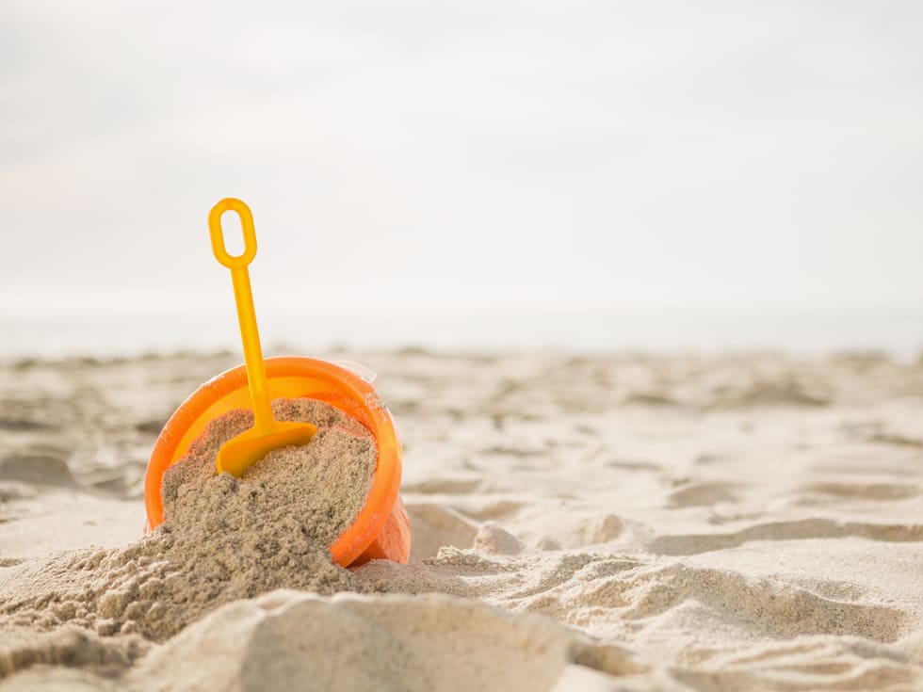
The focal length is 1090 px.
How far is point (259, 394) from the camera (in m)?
0.784
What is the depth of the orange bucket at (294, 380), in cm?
81.3
